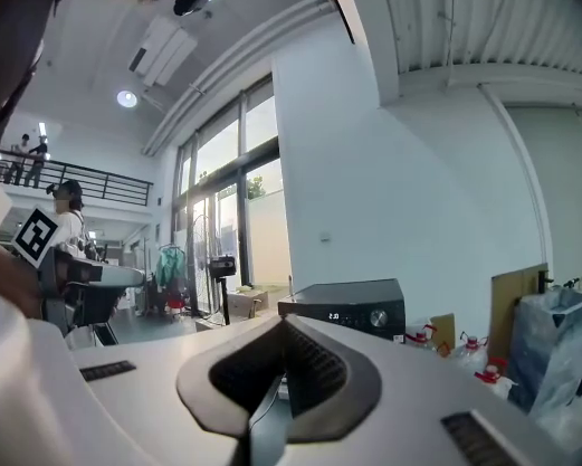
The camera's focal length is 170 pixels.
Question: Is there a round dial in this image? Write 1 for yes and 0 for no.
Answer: 1

